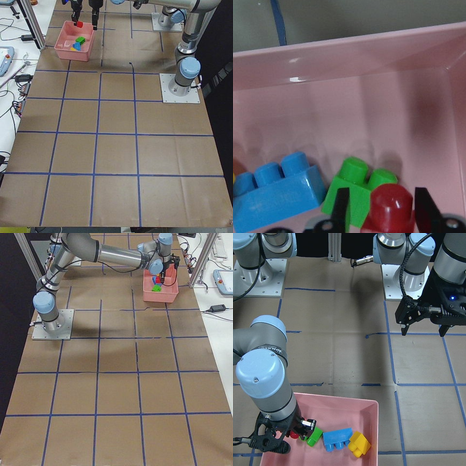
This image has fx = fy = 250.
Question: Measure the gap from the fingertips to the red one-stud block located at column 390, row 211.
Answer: Approximately 1.4 centimetres

